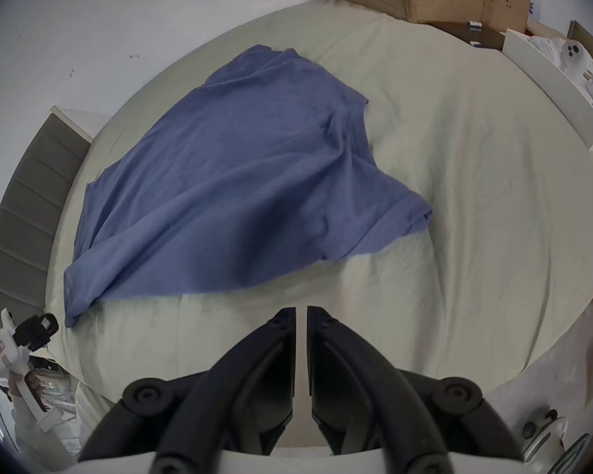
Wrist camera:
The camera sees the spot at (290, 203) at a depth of 17.9 cm.
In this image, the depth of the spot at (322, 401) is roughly 7.9 cm.
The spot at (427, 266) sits 13.8 cm from the camera.
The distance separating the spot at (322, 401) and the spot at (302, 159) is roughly 18.5 cm.
